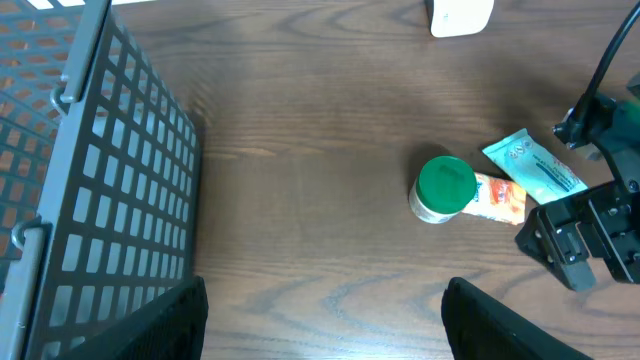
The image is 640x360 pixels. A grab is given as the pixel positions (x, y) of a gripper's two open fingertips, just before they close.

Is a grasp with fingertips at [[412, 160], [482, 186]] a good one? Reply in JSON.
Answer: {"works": true}

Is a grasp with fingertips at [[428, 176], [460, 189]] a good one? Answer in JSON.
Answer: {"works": false, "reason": "too_narrow"}

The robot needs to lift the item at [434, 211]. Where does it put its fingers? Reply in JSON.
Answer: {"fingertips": [[414, 167], [470, 213]]}

